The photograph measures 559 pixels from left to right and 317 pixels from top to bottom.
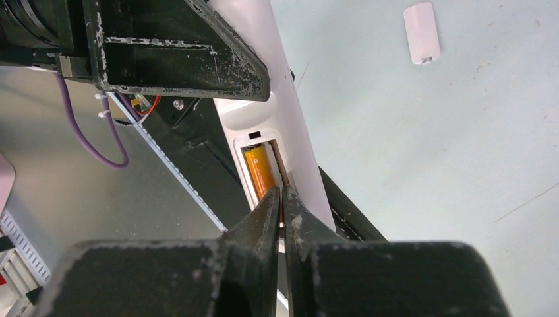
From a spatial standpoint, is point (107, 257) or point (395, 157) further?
point (395, 157)

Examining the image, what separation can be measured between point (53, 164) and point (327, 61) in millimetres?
486

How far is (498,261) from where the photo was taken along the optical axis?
288 mm

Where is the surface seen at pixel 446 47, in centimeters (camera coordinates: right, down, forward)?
(16.6, -11.3, 28.4)

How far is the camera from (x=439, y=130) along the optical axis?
11.53 inches

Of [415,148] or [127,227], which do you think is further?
[127,227]

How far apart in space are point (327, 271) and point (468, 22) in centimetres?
33.6

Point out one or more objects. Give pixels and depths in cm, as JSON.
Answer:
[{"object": "remote control", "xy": [290, 125], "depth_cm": 14.1}]

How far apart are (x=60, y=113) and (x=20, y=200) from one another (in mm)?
197

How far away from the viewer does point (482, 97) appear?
278mm

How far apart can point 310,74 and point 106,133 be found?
32.8 cm

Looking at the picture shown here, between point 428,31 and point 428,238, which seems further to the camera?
point 428,238

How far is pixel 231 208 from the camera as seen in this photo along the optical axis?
0.38m

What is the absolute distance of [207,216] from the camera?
391 millimetres

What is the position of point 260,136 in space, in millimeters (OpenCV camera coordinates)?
(-11, -12, 144)

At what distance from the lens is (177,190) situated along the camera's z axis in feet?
1.32

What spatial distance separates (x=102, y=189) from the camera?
44.9cm

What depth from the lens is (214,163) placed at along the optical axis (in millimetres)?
378
